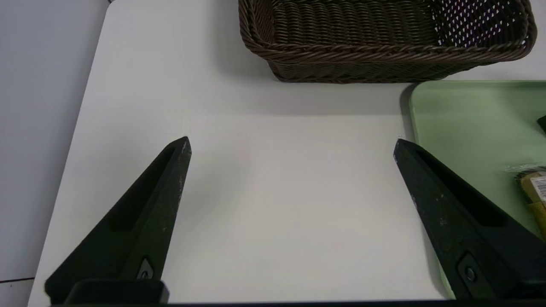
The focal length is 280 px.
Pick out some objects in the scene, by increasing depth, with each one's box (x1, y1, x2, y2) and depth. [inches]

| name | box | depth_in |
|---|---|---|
| black object | [46, 138, 546, 307] | 2.8 |
| brown packaged item | [517, 167, 546, 240] | 11.5 |
| green plastic tray | [410, 81, 546, 237] | 13.5 |
| brown wicker basket | [239, 0, 537, 83] | 15.1 |

